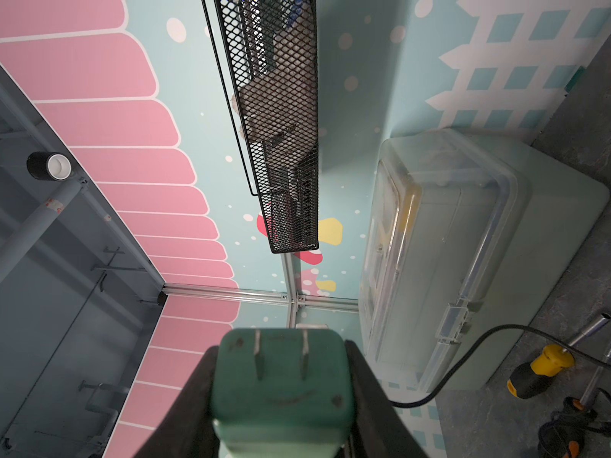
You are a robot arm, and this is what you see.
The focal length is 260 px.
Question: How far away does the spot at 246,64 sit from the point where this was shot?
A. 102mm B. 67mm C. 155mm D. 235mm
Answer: D

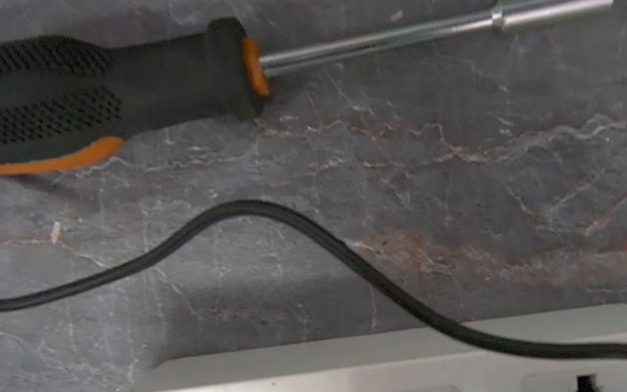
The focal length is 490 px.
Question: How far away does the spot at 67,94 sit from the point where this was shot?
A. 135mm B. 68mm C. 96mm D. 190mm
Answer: A

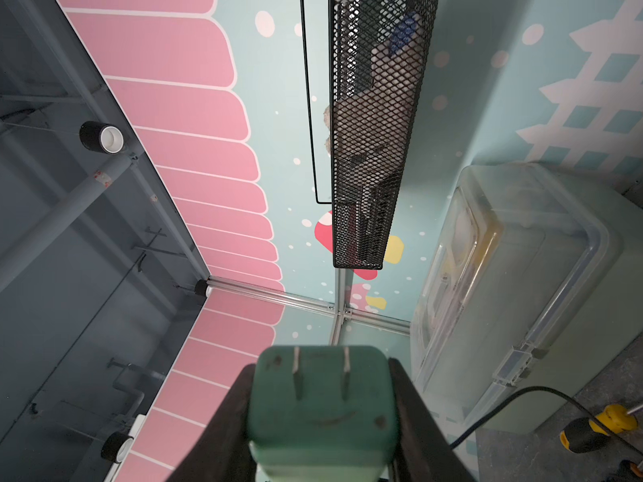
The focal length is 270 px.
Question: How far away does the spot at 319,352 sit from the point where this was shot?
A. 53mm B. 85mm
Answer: B

